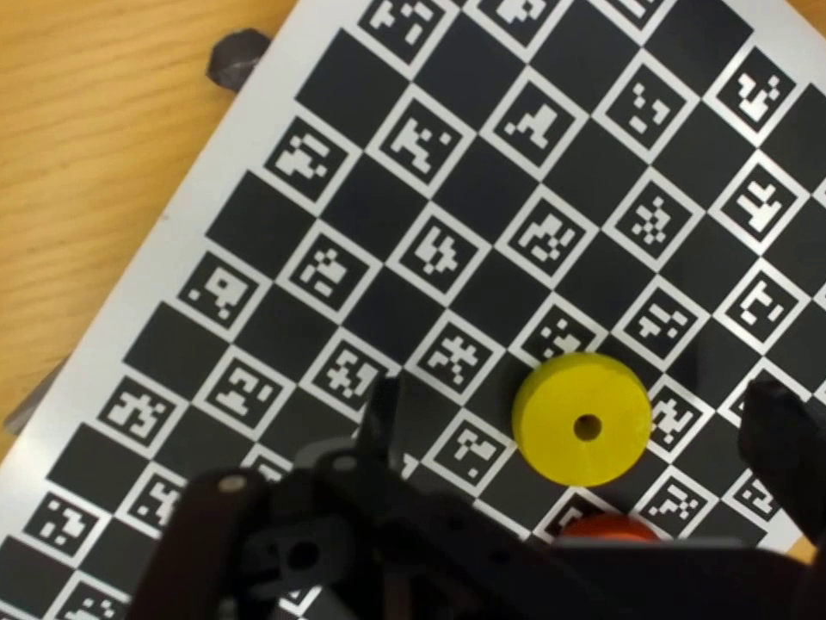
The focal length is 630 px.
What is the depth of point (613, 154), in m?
0.159
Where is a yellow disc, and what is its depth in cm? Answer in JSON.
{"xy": [581, 418], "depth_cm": 17.3}
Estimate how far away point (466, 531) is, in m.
0.090
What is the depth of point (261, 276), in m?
0.159
